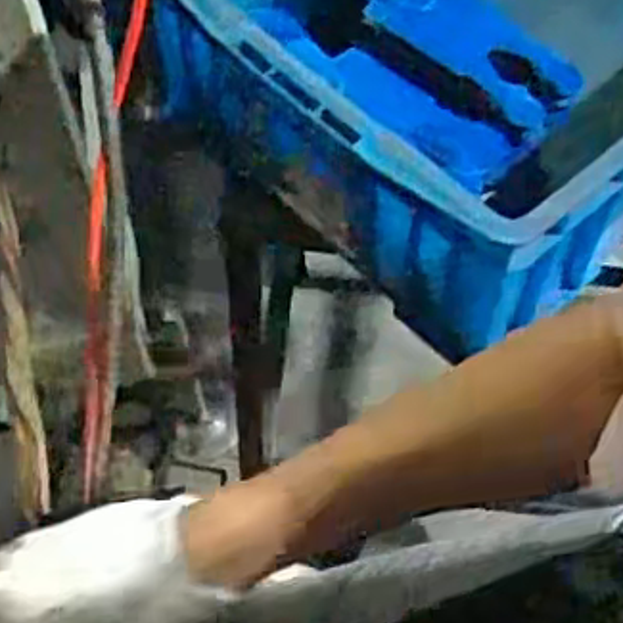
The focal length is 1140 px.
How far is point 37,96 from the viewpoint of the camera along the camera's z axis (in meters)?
0.851

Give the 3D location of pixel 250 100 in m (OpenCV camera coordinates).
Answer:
(-0.037, -0.127, 0.684)

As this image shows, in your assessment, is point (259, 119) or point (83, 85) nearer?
point (259, 119)

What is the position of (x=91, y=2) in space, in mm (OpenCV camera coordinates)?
(-153, -215, 793)

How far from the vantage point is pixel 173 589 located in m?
0.377

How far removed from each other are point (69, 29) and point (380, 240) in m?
0.284

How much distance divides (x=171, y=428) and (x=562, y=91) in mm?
791

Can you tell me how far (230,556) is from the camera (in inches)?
15.15

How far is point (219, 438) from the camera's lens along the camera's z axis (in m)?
1.448

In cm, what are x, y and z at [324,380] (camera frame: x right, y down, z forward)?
(1.8, 8.9, 148.5)

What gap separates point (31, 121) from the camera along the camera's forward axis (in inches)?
34.20

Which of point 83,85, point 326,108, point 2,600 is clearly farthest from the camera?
point 83,85

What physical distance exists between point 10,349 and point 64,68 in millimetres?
252

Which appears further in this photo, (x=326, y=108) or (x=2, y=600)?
(x=326, y=108)

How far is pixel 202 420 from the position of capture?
56.45 inches

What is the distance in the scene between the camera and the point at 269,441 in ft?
4.863

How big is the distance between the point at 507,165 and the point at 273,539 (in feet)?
1.470

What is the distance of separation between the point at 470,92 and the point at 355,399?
77.9 centimetres

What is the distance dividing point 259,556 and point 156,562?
0.112 ft

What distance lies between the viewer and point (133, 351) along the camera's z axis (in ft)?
4.150

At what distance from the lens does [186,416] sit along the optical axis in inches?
56.06

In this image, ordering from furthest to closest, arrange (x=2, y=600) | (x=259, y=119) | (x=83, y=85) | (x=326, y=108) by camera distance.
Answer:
(x=83, y=85)
(x=259, y=119)
(x=326, y=108)
(x=2, y=600)

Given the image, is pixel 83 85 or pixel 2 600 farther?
pixel 83 85
